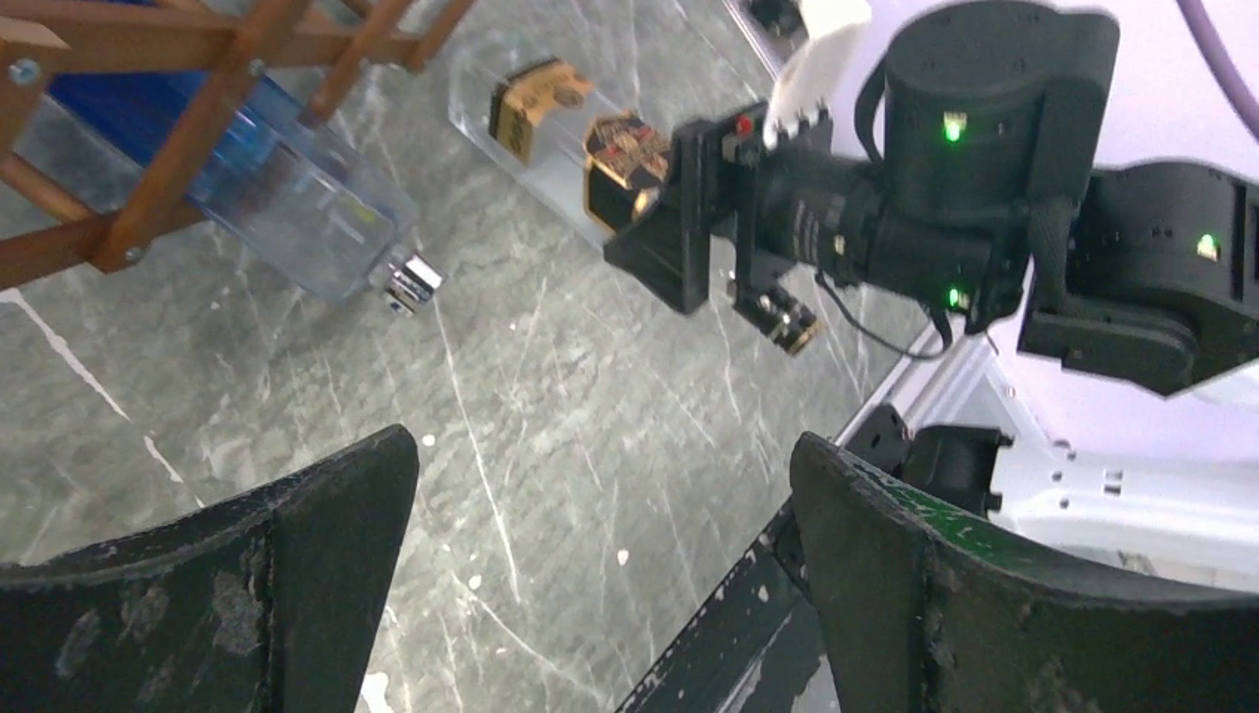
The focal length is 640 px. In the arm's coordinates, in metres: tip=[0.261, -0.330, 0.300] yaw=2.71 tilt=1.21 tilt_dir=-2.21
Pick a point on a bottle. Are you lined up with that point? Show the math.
Bottle: pixel (566, 140)
Spot straight below the gripper: (389, 496)
Offset right in the image ≈ 0.058 m
Offset up in the image ≈ 0.201 m
Image right, in the arm's axes = (cos(yaw), sin(yaw)) = (cos(2.71), sin(2.71)) = (-0.908, 0.418)
Image up, in the arm's axes = (-sin(yaw), cos(yaw)) = (-0.418, -0.908)
Move = offset right × image right + offset up × image up = 0.058 × (-0.908, 0.418) + 0.201 × (-0.418, -0.908) = (-0.137, -0.158) m
Goal = tip + move = (0.261, -0.330) + (-0.137, -0.158) = (0.124, -0.488) m
Length of the move = √((-0.137)² + (-0.158)²) = 0.209 m
Lined up (within 0.02 m)? 0.209 ≥ 0.02, so no
